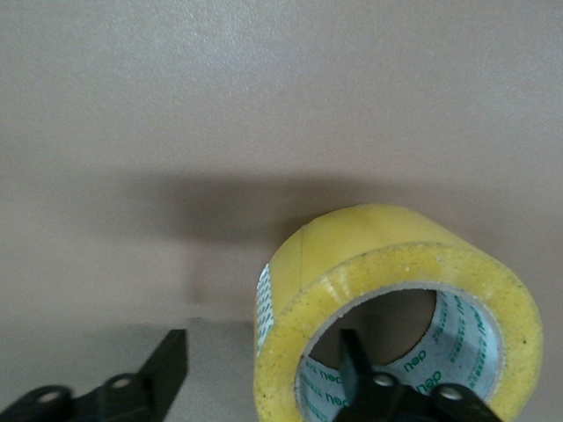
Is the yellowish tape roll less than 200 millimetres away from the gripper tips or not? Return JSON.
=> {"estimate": true}
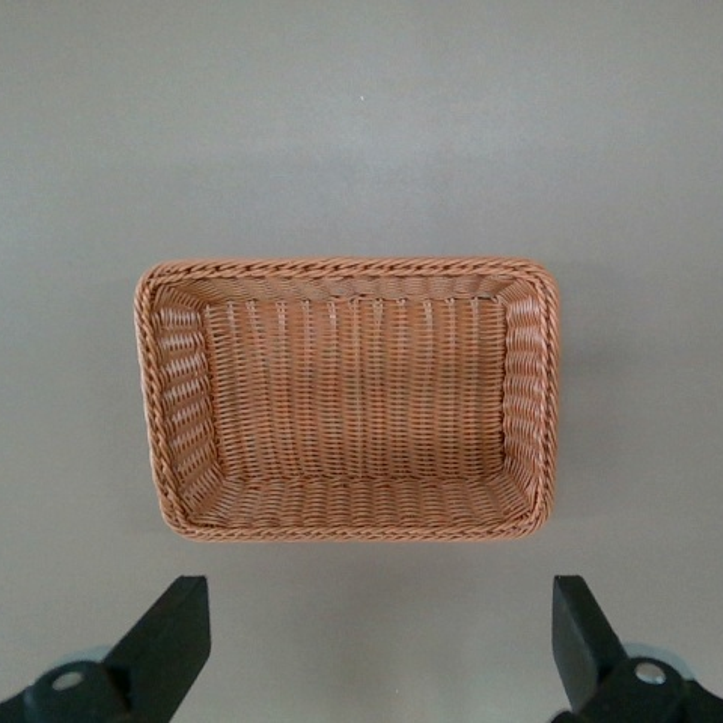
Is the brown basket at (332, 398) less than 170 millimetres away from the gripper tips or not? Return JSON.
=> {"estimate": false}
